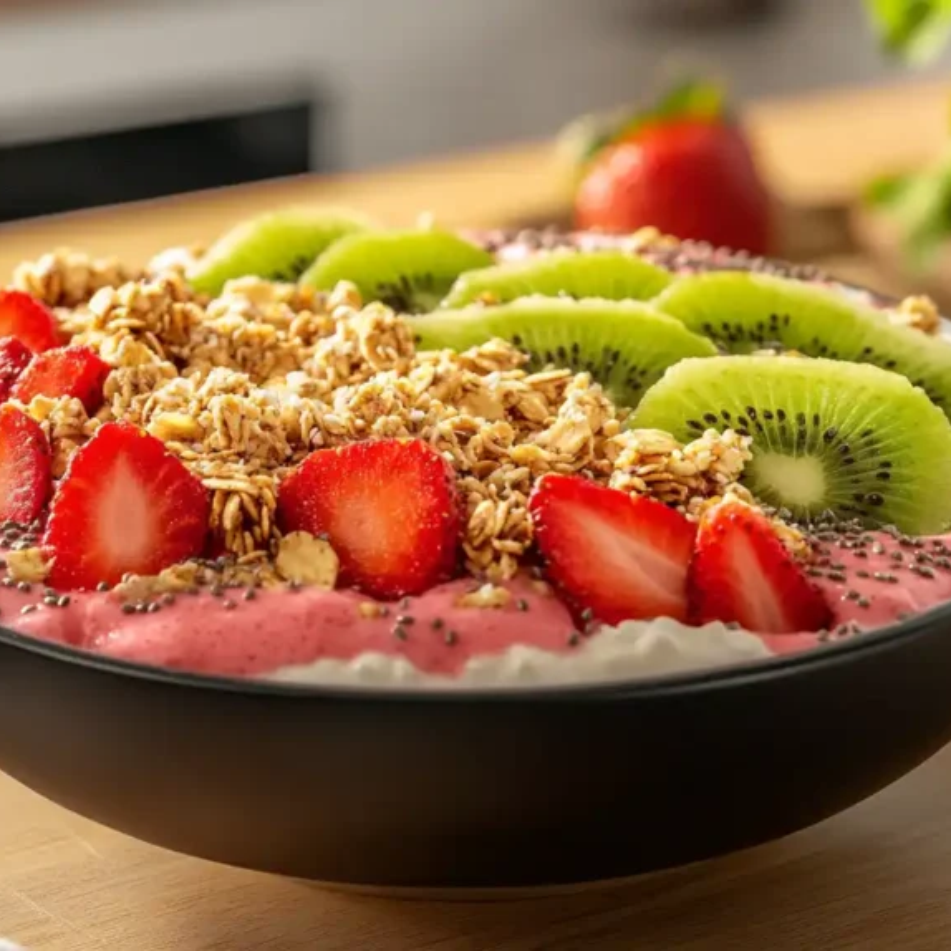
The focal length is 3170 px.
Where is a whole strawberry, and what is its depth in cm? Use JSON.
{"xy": [675, 174], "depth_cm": 67.6}
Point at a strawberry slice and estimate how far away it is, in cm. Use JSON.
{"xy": [378, 514], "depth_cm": 41.2}
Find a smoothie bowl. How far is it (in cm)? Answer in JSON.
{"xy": [449, 545], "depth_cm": 41.0}
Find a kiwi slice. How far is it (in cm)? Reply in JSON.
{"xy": [847, 340], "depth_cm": 48.0}
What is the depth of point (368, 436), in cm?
43.1
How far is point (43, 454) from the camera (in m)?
0.430
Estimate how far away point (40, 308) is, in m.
0.473
